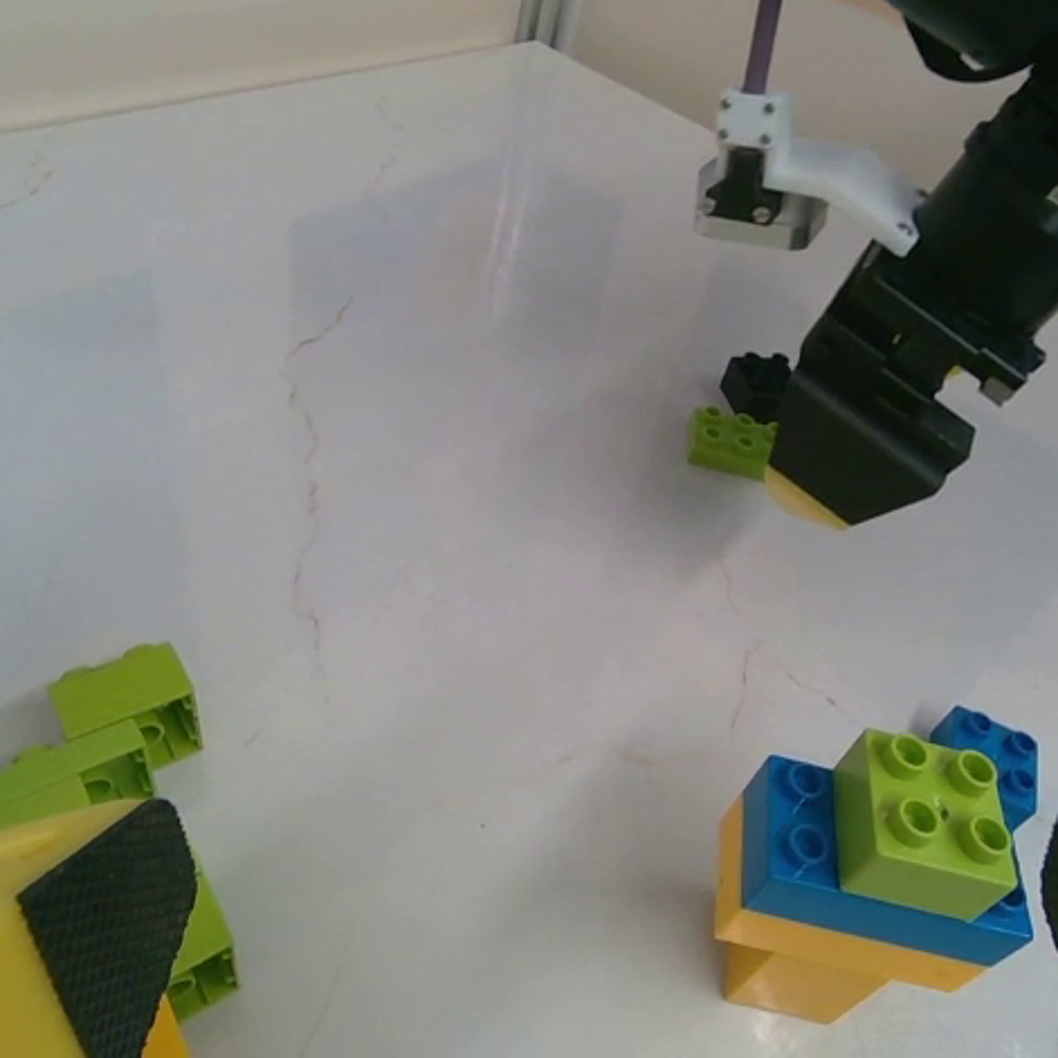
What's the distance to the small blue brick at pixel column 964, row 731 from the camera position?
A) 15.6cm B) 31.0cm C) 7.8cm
B)
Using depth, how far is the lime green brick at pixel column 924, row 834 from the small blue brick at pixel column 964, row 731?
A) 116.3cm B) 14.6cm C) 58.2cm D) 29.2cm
B)
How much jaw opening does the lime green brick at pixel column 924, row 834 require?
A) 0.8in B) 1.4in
B)
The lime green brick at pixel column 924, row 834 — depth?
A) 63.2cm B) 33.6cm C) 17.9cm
C)
